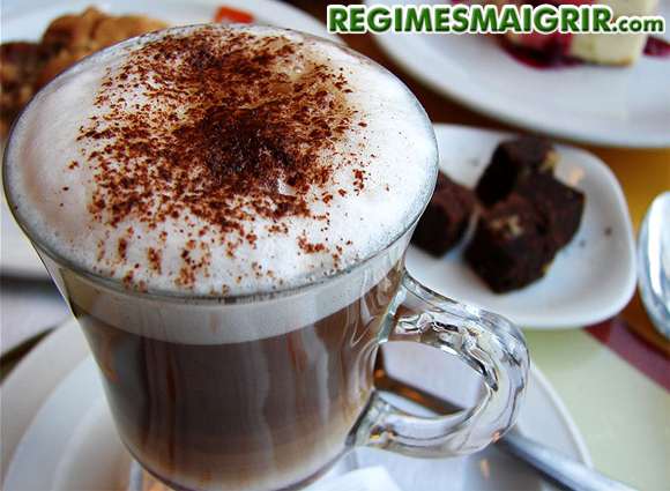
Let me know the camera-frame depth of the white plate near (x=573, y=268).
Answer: about 37.1 cm
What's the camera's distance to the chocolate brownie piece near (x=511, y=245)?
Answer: about 35.7 cm
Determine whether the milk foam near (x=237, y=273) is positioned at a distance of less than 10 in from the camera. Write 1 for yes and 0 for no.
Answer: 1
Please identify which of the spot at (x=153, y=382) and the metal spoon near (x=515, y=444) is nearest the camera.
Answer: the spot at (x=153, y=382)
